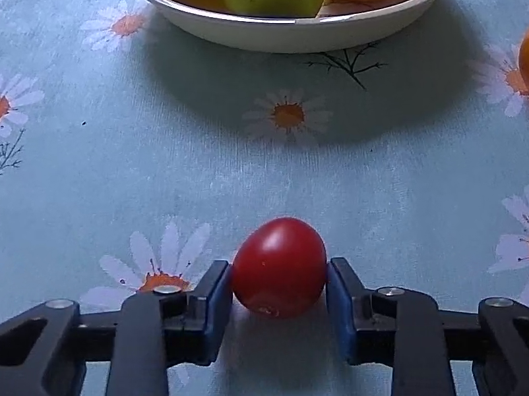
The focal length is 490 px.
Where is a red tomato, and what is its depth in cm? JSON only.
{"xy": [280, 267], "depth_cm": 14.3}
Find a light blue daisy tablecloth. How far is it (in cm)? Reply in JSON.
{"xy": [90, 165], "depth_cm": 21.1}
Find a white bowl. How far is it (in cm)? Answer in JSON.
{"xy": [289, 30], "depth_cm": 21.9}
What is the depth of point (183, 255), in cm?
18.0
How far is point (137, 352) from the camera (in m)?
0.079
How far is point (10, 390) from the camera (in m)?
0.061
